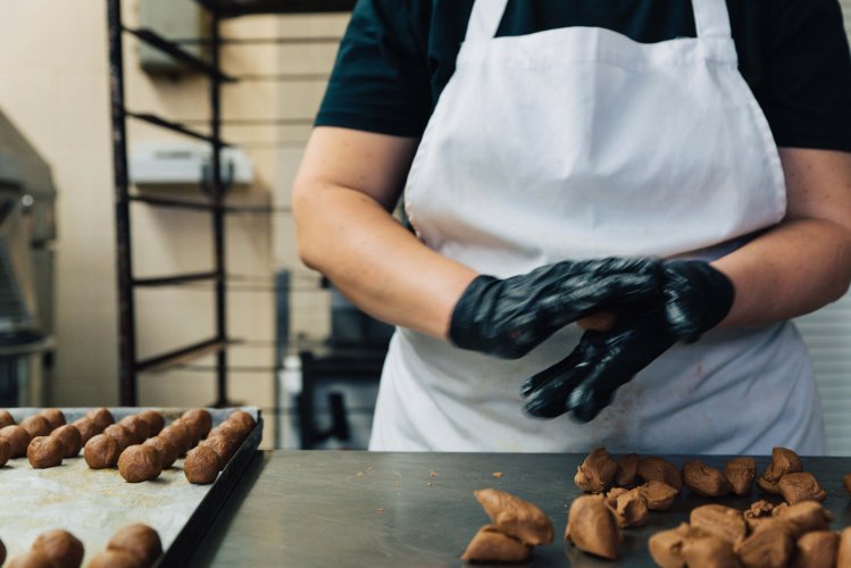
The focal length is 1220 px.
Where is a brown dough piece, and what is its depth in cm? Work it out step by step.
Location: (516, 517)
Edges: (474, 491), (551, 539)
Size in the image = √((551 - 474)² + (539 - 491)²) = 91 px
Actual size ≈ 6.6 cm
Depth = focal length × actual size / size in the image = 1220 × 6.6 / 91 = 88.5 cm
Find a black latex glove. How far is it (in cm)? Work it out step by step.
Location: (544, 301)
Edges: (449, 331), (658, 267)
Size in the image = √((658 - 449)² + (331 - 267)²) = 219 px
Actual size ≈ 18.3 cm
Depth = focal length × actual size / size in the image = 1220 × 18.3 / 219 = 101.9 cm
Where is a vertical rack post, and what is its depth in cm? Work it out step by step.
Location: (219, 220)
Edges: (213, 9), (223, 404)
Size in the image = √((223 - 213)² + (404 - 9)²) = 395 px
Actual size ≈ 85.4 cm
Depth = focal length × actual size / size in the image = 1220 × 85.4 / 395 = 263.8 cm
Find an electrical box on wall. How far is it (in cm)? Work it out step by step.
Location: (185, 164)
Edges: (130, 163), (252, 167)
Size in the image = √((252 - 130)² + (167 - 163)²) = 122 px
Actual size ≈ 27.3 cm
Depth = focal length × actual size / size in the image = 1220 × 27.3 / 122 = 273.0 cm
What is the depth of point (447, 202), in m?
1.250
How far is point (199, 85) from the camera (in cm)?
274.9
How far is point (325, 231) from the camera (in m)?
1.218
